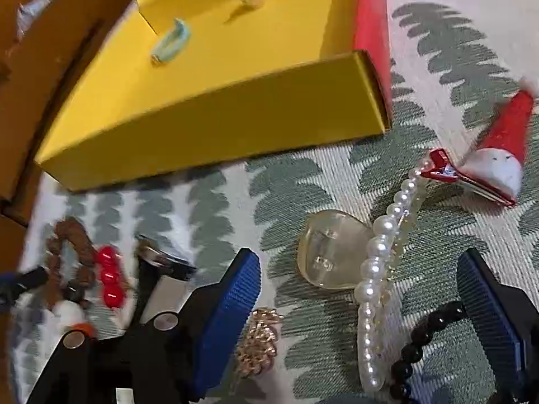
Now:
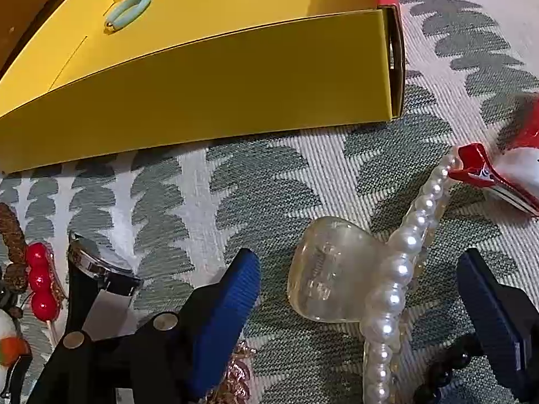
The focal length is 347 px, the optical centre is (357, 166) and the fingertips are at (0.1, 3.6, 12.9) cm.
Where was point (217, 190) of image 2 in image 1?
[255, 195]
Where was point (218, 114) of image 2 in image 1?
[251, 138]
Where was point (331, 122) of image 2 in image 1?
[339, 137]
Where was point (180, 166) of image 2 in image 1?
[225, 178]
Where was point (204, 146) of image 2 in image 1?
[243, 161]
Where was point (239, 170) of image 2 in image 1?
[270, 178]
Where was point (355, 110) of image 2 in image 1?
[352, 129]
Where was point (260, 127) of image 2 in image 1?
[285, 145]
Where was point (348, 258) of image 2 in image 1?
[345, 241]
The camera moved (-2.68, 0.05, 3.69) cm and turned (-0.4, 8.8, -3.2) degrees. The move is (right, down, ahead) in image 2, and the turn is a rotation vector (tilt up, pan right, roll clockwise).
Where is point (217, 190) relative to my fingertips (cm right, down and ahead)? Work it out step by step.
Same point in image 1: (255, 195)
Lens distortion: too large to triangulate
Depth: about 14.9 cm
Right of the camera: about -6.4 cm
Down from the camera: about 1.1 cm
Offset = (right, down, depth) - fingertips = (-6.4, 1.1, 14.9) - (0.1, 3.6, 12.9) = (-6.5, -2.5, 2.0) cm
Between the fingers? no
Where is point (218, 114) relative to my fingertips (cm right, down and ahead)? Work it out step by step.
Same point in image 1: (251, 138)
Lens distortion: too large to triangulate
Depth: about 13.8 cm
Right of the camera: about -5.9 cm
Down from the camera: about -2.2 cm
Offset = (right, down, depth) - fingertips = (-5.9, -2.2, 13.8) - (0.1, 3.6, 12.9) = (-6.0, -5.8, 0.9) cm
Between the fingers? no
